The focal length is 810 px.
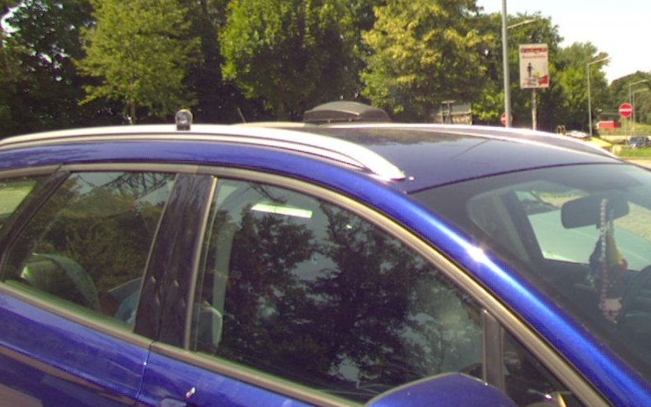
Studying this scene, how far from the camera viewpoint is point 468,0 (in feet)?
76.8

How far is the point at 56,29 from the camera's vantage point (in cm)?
3724

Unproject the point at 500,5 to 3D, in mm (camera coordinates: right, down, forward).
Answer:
(5865, -6413, 26326)

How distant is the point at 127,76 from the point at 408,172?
31949mm

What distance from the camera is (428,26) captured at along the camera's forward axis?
24.8 metres

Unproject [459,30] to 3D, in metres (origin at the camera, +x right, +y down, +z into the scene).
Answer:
(4.05, -5.06, 23.95)

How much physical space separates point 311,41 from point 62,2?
43.2ft

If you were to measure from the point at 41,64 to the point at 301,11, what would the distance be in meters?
15.7

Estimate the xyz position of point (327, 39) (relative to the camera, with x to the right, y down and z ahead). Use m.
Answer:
(0.09, -6.97, 35.11)

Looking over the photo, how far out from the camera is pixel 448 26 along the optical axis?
2408 centimetres

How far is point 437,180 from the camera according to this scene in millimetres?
2478

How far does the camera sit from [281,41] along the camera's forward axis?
112 ft

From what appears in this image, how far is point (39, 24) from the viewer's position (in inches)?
1577

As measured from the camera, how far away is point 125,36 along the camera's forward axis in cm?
3278

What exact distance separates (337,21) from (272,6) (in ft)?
10.4

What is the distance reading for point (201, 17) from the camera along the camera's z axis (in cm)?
5446
